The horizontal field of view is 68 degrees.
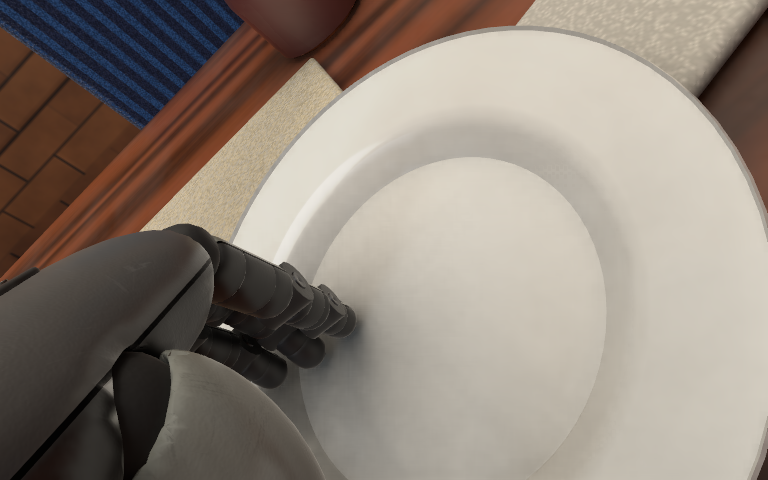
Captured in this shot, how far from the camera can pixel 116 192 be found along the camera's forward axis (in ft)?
1.56

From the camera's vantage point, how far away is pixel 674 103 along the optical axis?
13.1 cm

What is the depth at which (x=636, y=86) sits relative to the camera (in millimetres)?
139

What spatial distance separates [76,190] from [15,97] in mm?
339

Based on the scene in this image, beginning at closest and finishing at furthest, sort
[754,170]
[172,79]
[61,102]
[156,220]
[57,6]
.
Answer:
[754,170], [156,220], [57,6], [172,79], [61,102]

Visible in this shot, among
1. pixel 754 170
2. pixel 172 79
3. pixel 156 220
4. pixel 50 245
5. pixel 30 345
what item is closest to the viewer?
pixel 30 345

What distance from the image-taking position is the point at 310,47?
36.6 cm

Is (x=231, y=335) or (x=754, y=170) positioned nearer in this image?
(x=754, y=170)

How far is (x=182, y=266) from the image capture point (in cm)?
9.6

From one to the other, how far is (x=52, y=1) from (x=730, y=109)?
124.3 centimetres

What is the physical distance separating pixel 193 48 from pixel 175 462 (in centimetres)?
127.9

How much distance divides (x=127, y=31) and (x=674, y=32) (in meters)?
1.20

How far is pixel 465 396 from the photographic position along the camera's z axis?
0.15 meters

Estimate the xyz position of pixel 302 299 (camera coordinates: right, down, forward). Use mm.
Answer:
(-21, 16, 147)

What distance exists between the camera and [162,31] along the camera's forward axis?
46.04 inches

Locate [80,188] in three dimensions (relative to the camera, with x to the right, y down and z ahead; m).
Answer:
(-1.014, -0.172, 1.886)

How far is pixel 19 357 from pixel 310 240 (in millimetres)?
147

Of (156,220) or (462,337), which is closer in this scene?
(462,337)

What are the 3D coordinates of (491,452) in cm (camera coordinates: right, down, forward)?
(2.7, 5.4, 14.4)

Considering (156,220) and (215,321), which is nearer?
(215,321)

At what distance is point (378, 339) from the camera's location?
179mm

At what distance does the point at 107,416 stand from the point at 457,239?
0.405ft

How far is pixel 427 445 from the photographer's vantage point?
0.16m
